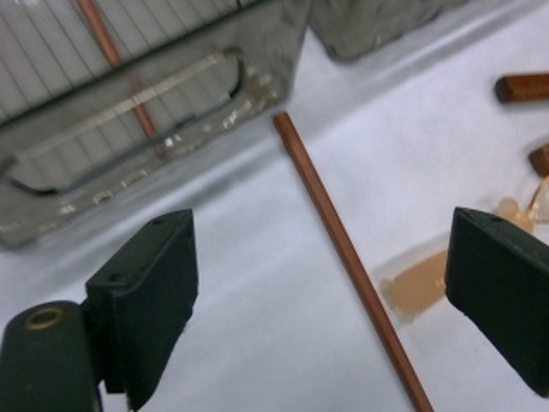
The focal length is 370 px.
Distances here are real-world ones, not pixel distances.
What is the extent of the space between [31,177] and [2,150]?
0.063 ft

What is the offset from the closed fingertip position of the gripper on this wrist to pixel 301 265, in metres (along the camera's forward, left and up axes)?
(0.056, 0.003, -0.019)

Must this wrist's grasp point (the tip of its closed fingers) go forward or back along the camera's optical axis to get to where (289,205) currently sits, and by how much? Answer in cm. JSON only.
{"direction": "forward", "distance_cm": 6.3}

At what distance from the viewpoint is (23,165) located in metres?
0.113

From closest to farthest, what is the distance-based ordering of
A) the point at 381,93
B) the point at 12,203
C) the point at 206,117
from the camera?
the point at 12,203, the point at 206,117, the point at 381,93

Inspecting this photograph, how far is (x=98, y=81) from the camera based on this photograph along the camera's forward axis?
0.101m

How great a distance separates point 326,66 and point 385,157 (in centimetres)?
5.8

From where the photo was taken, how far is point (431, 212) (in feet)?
0.590

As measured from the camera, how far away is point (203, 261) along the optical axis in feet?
0.547

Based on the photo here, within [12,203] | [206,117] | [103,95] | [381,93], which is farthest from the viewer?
[381,93]

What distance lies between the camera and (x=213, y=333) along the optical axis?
159 millimetres

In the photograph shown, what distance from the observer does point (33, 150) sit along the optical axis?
11.0 cm

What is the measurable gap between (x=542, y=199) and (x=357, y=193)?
9.9cm

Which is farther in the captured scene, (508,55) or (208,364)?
(508,55)

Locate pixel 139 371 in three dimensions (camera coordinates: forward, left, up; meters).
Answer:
(0.070, 0.025, -0.031)

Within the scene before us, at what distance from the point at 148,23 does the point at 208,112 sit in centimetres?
8.1

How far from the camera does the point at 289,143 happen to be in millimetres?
183

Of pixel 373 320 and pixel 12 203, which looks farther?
pixel 373 320

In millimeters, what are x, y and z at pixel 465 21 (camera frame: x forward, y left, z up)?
(211, -112, 108)

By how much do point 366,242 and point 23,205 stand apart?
13.7cm

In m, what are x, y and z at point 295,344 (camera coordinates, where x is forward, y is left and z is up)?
(0.160, -0.009, -0.060)

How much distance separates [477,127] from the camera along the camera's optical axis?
0.194 m

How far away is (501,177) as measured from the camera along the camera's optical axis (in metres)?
0.187

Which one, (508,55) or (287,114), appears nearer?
(287,114)

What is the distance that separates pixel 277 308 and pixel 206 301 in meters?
0.031

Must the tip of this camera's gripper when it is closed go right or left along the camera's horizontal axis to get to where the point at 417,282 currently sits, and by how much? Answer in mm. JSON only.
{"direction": "right", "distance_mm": 47}

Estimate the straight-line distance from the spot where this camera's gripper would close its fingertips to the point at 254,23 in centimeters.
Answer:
6.9
